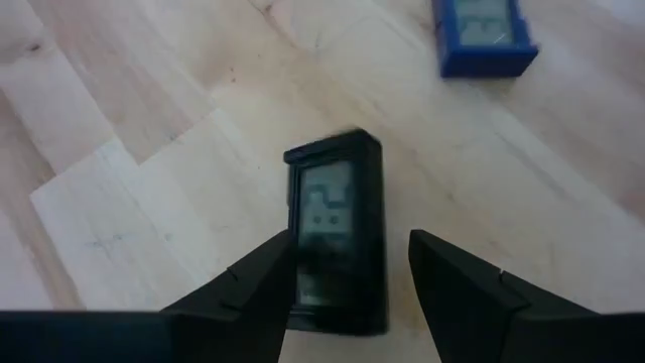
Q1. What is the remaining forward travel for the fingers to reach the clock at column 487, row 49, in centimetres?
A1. About 4.1cm, forward only.

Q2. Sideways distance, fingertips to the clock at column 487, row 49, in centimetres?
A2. For the clock at column 487, row 49: 5.3cm right.

